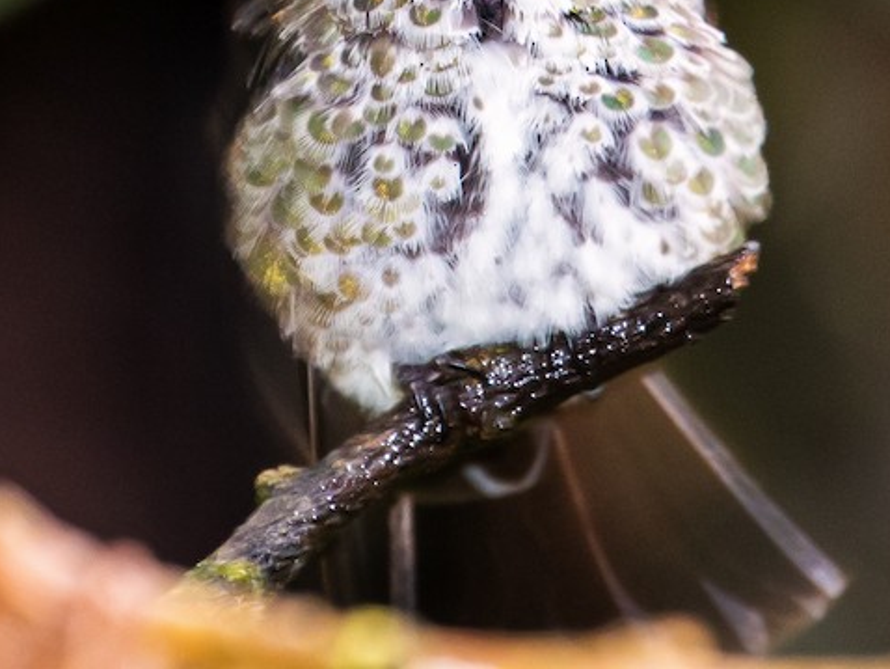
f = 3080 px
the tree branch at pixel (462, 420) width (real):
0.3 inches
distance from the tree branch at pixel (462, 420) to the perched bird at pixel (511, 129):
0.9 inches
